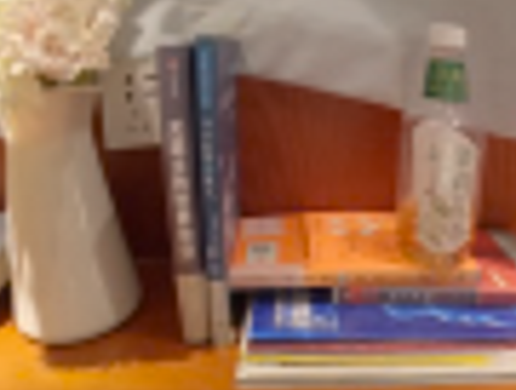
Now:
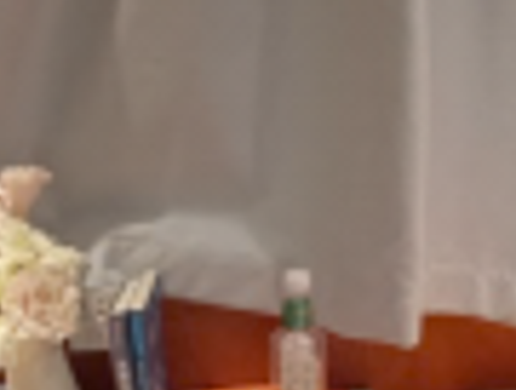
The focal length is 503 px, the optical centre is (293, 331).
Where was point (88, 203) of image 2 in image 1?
out of view
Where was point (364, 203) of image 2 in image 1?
out of view
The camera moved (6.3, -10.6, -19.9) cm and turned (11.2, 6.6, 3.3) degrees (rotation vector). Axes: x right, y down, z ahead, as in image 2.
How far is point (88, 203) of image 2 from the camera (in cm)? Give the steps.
Match in image 1: out of view, so can't triangulate
Depth by eye ≈ 63.6 cm
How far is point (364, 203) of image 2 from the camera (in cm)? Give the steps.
Match in image 1: out of view, so can't triangulate
Depth by eye ≈ 57.5 cm
